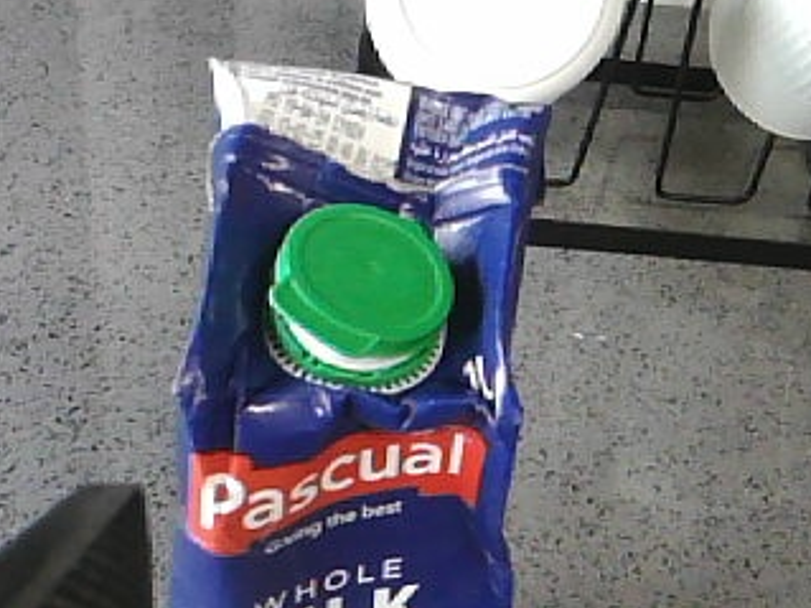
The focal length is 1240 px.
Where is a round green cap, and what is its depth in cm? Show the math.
Position in the image: (362, 296)
Opposite edges: (276, 266), (442, 322)
Span in pixels = sqrt((442 - 276)**2 + (322 - 266)**2) = 175 px
True span ~ 2.9 cm
Depth = focal length * true span / span in pixels = 1240 * 2.9 / 175 = 20.5 cm
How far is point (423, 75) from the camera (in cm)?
40.5
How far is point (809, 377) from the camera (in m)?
0.482
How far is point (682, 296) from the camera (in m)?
0.505
